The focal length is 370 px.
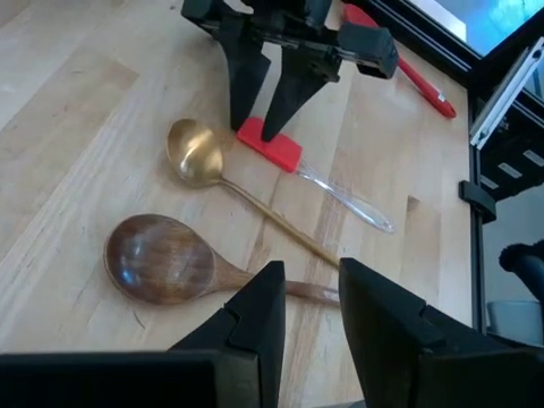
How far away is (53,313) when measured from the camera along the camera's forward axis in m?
0.212

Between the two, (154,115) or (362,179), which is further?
(362,179)

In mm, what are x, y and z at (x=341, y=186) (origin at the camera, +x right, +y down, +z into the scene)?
(67, -17, 351)

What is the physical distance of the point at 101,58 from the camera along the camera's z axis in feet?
0.969

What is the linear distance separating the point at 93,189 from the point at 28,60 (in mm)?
112

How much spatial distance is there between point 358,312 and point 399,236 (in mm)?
290

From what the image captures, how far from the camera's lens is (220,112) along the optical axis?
1.065ft

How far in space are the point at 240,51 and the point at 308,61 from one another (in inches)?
2.28

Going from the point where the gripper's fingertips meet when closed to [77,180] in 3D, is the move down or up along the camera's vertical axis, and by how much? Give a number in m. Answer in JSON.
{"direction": "up", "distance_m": 0.036}

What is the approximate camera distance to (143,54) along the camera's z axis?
314 millimetres

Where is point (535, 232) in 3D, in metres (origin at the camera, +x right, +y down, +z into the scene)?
(1.585, 0.174, 2.171)

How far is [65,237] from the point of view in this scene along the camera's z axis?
0.757 ft

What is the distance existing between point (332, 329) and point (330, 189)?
12.5cm

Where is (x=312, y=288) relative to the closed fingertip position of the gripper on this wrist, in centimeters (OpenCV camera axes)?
(2.1, 4.7, 18.0)

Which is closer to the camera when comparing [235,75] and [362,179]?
[235,75]

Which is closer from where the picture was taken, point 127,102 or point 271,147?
point 127,102

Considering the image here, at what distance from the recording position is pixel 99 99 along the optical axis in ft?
0.917

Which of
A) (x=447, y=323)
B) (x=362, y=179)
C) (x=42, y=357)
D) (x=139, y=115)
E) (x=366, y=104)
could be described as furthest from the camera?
(x=366, y=104)

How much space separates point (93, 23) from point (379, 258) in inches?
12.56

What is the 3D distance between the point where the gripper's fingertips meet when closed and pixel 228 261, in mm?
169

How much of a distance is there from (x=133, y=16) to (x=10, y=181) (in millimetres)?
185

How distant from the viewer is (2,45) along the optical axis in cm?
26.4

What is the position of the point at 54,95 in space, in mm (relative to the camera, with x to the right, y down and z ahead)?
(-157, -78, 266)

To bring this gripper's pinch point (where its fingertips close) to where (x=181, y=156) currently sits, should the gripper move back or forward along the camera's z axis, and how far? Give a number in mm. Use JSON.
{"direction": "forward", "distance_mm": 156}

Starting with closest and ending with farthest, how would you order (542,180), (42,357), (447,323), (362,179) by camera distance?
(42,357) → (447,323) → (362,179) → (542,180)

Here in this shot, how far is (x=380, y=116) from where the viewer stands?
0.422 metres

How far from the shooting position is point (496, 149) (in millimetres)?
612
